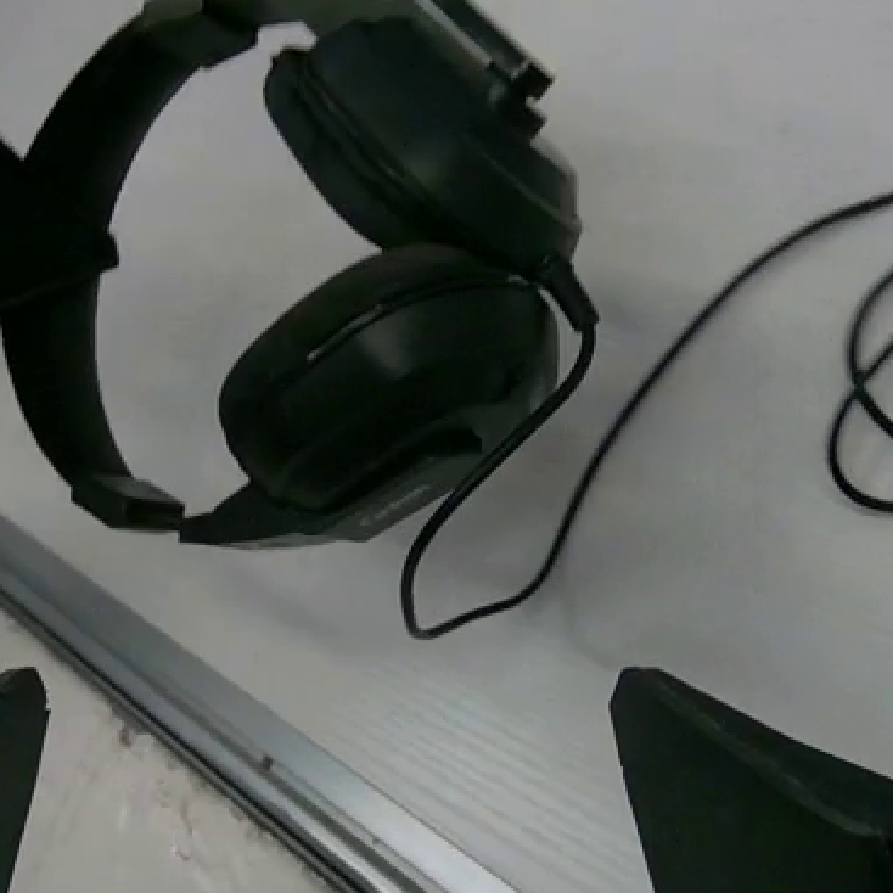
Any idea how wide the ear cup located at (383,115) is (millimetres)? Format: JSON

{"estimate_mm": 44}

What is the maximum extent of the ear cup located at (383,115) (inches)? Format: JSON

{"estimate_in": 2.9}

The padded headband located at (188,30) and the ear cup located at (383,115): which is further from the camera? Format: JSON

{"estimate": "padded headband"}

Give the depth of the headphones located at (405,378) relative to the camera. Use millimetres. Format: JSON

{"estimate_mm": 219}

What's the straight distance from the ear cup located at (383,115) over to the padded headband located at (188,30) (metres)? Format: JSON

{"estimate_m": 0.102}

